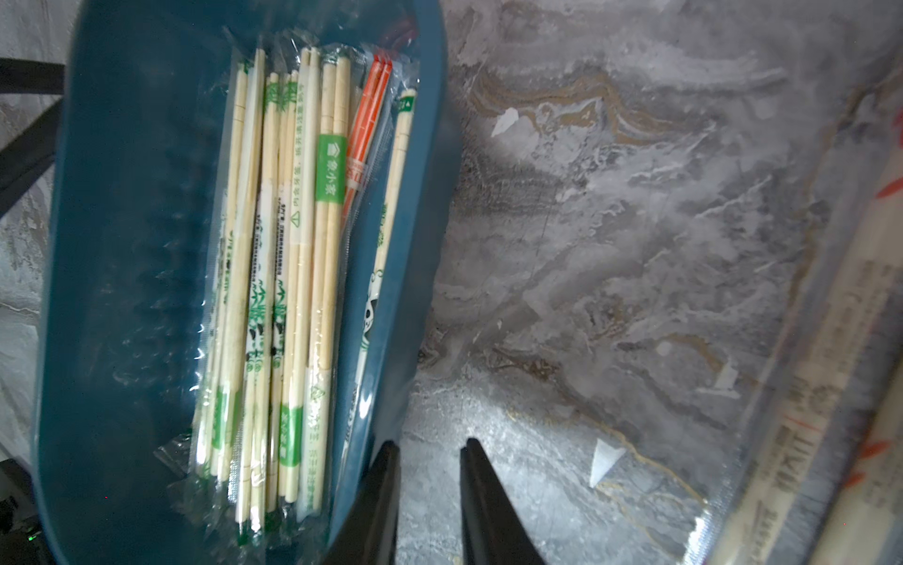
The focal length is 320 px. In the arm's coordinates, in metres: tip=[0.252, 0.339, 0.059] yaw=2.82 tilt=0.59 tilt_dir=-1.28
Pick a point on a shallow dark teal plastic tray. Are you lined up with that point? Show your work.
Shallow dark teal plastic tray: at (152, 50)
Spot straight below the gripper: (475, 402)
Offset right in the image: about -0.139 m
Offset up in the image: about 0.149 m
Image right, in the arm's axes = (cos(yaw), sin(yaw)) = (cos(2.82), sin(2.82)) = (-0.949, 0.316)
Image up, in the arm's axes = (-sin(yaw), cos(yaw)) = (-0.316, -0.949)
Move = offset right * image right + offset up * image up = -0.139 * (-0.949, 0.316) + 0.149 * (-0.316, -0.949) = (0.085, -0.185) m
Goal = tip + move = (0.252, 0.339) + (0.085, -0.185) = (0.337, 0.154) m
Length of the move = sqrt(0.085^2 + (-0.185)^2) = 0.204 m
Lined up (within 0.02 m)? 0.204 >= 0.02, so no
